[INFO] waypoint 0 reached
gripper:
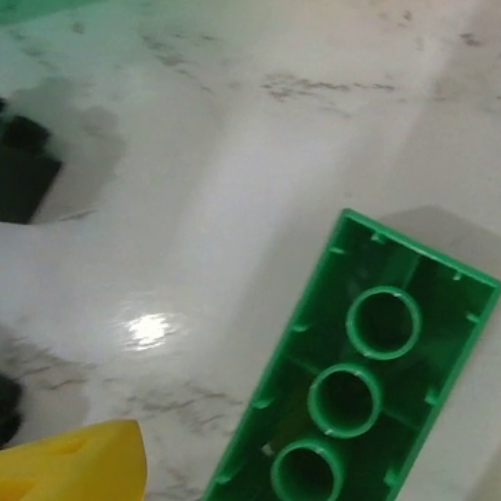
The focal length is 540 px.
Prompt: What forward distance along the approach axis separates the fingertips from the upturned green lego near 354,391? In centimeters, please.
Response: ~1.9cm.

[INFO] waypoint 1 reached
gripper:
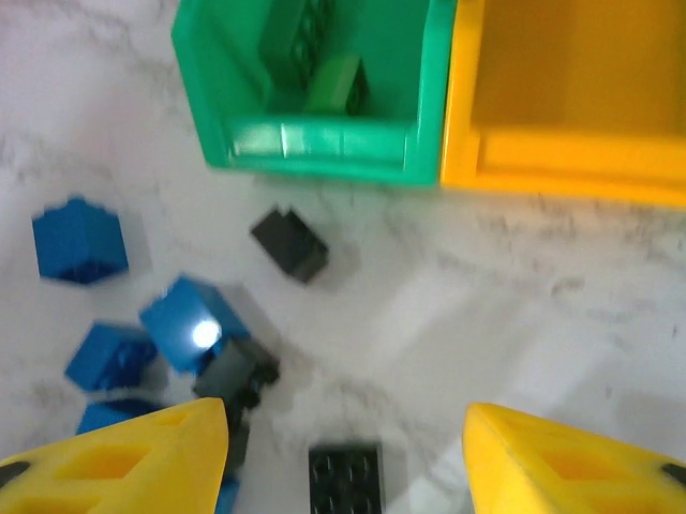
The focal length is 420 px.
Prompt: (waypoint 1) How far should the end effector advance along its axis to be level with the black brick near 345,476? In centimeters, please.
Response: ~5.8cm.

